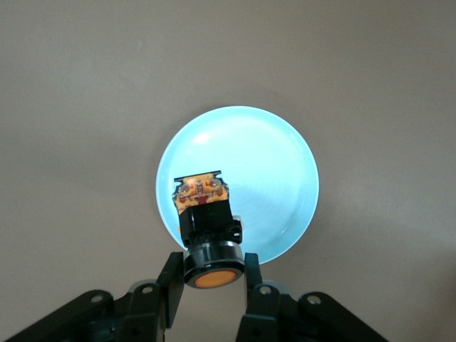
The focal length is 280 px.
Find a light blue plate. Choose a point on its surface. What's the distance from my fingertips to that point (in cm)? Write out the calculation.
Where the fingertips would meet: at (212, 278), depth ≈ 16.4 cm
Light blue plate: at (265, 160), depth ≈ 32.5 cm
Forward = object depth - fingertip depth = 32.5 - 16.4 = 16.1 cm
Right of the fingertips ≈ 5.2 cm
Down from the fingertips ≈ -7.8 cm
Total distance = sqrt(forward^2 + right^2 + down^2) = sqrt(16.1^2 + 5.2^2 + (-7.8)^2) = 18.6 cm
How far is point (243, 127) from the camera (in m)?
0.318
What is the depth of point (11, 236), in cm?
31.8
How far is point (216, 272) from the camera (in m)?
0.142
